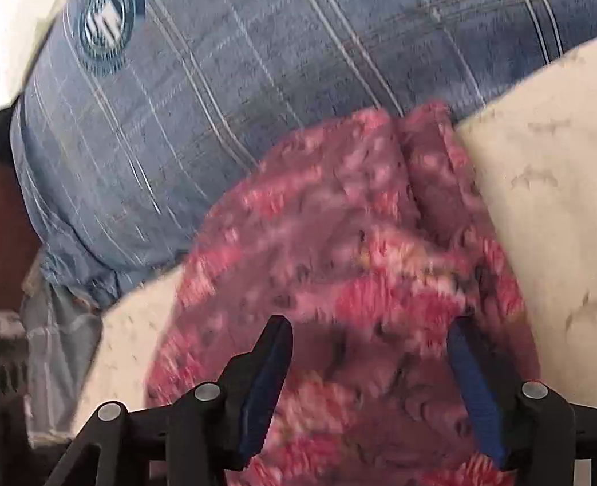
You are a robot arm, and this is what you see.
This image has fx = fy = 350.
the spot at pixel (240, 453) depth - 0.067 m.
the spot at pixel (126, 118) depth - 0.384 m.
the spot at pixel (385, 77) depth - 0.266 m.
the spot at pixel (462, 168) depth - 0.161 m.
